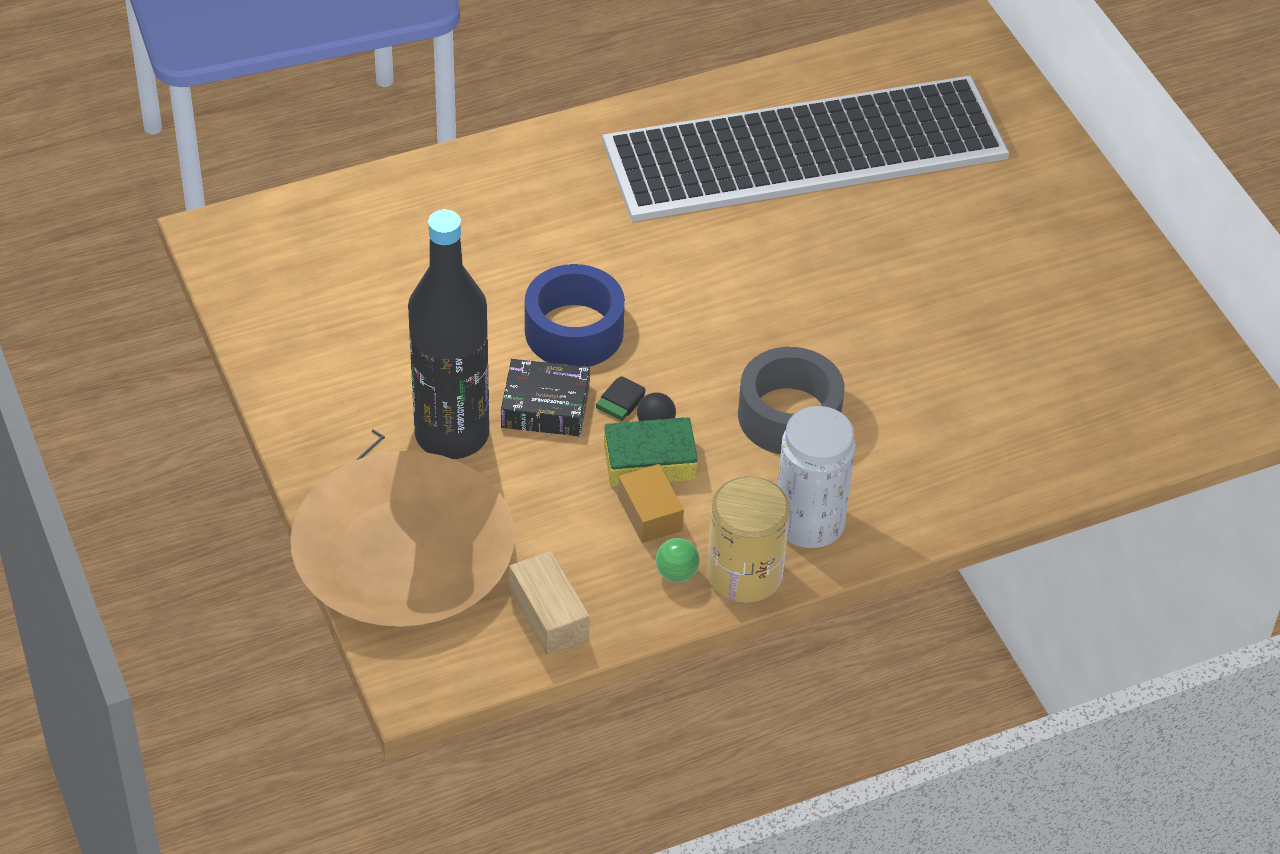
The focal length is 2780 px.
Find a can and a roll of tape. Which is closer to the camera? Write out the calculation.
Can: pixel (748, 539), depth ≈ 260.8 cm
Roll of tape: pixel (574, 292), depth ≈ 292.3 cm
Compare the depths: 260.8 < 292.3
Closer: can
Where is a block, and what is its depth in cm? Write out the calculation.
Position in the image: (650, 503)
Opposite edges: (635, 471), (667, 535)
Apparent size = √((667 − 635)² + (535 − 471)²) = 72 px
Physical size ≈ 7.2 cm
Depth = focal length × physical size ÷ apparent size = 2780 × 7.2 ÷ 72 = 278.0 cm
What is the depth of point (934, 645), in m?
3.79
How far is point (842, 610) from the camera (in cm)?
382.5
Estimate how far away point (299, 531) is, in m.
2.70
